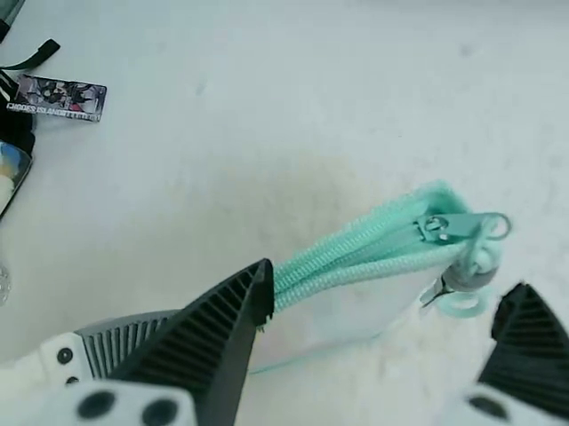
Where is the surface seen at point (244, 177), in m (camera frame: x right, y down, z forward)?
(-0.052, -0.038, 0.419)

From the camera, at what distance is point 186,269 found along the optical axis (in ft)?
1.29

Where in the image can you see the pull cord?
[462,294]

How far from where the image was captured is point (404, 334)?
324 millimetres

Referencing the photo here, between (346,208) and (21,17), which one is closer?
(346,208)

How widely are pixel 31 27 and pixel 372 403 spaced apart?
689 mm

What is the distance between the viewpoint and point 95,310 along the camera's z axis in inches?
15.77

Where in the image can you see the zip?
[356,248]

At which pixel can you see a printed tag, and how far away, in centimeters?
[57,95], 48.7 centimeters

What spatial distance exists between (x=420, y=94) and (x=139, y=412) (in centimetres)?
39.6

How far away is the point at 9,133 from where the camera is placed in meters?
0.46

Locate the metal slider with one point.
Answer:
[436, 226]

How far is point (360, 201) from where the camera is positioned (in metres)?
0.38

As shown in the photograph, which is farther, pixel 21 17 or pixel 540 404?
pixel 21 17

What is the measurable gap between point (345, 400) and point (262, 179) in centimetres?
21.9

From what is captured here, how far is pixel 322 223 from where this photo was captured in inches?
14.86

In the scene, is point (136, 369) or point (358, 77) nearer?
point (136, 369)

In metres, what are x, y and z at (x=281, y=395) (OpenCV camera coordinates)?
(-0.010, 0.150, 0.331)

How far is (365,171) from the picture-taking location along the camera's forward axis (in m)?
0.39

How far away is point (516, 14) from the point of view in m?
0.41

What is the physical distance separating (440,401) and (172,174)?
0.34 metres
